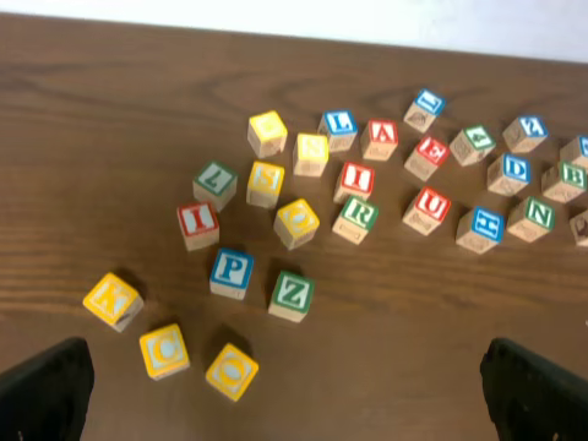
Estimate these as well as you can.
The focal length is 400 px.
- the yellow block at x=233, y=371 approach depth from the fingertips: 14.3 cm
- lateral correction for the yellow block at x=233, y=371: left
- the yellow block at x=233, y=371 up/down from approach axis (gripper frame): down 15.6 cm
